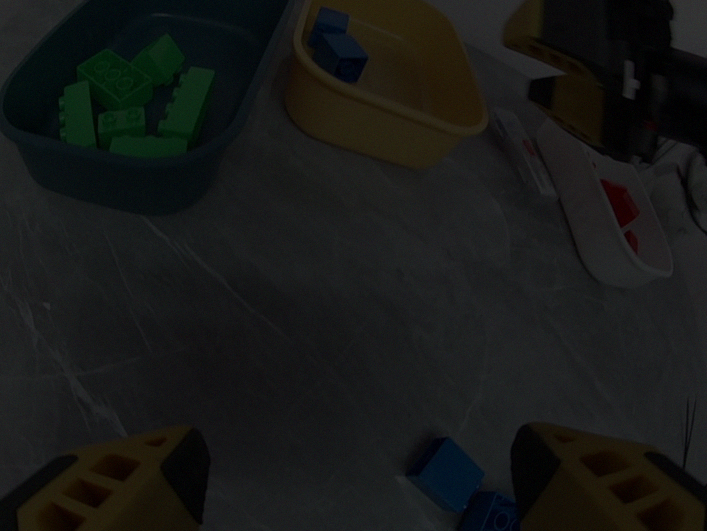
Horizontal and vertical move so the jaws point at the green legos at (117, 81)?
17.4 cm to the left and 9.6 cm up.

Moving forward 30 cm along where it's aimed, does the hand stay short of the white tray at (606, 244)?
No.

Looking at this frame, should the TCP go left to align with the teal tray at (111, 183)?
Yes.

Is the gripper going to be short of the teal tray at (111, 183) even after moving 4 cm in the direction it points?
Yes.

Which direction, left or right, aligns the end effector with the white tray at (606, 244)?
Right.

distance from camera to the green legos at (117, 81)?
21.1 cm.

